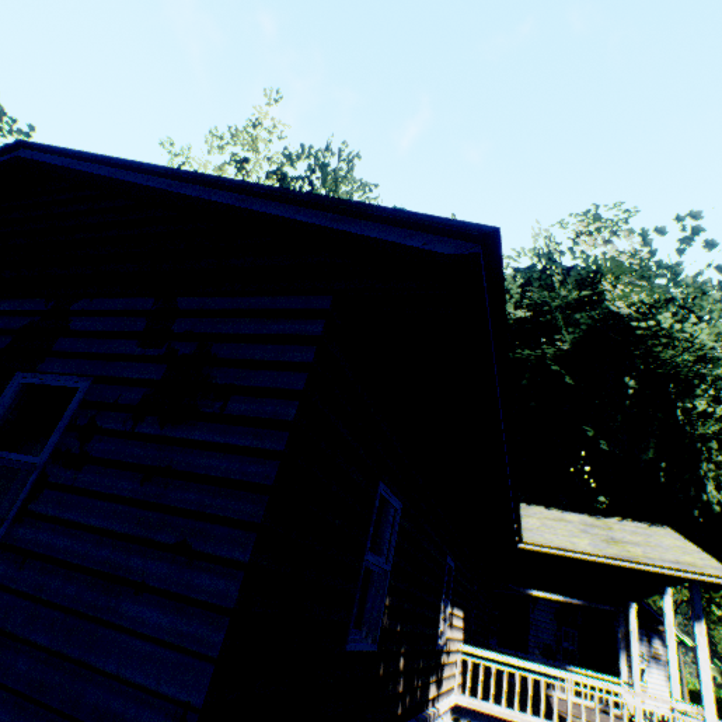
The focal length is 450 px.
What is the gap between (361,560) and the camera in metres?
4.50

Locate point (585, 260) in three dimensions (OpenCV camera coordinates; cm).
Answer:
(943, -428, 1865)

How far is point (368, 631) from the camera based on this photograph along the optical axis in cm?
505

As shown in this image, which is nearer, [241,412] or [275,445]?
[275,445]

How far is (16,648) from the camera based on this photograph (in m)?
2.90

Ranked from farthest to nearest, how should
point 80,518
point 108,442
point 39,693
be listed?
1. point 108,442
2. point 80,518
3. point 39,693

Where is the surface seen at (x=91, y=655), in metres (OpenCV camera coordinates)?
(-1.60, 1.75, 2.73)

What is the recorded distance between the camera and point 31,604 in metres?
3.03

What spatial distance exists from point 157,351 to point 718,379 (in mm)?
16749

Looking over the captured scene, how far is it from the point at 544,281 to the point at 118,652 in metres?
20.0

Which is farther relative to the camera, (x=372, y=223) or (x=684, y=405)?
(x=684, y=405)

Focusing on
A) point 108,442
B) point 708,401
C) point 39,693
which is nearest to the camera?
point 39,693

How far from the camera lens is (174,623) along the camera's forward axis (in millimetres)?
2674

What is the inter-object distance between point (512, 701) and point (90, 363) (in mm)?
13975

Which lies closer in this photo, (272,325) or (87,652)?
(87,652)

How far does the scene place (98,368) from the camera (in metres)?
4.07

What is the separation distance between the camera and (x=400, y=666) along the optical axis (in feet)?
19.8

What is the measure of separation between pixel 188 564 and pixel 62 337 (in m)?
2.92

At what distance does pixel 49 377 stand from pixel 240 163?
22386mm

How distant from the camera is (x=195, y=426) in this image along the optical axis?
339cm

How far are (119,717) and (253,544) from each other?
1083 mm

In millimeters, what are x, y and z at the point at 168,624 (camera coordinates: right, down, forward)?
(-1128, 1542, 2681)

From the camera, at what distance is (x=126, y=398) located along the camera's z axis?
376 centimetres
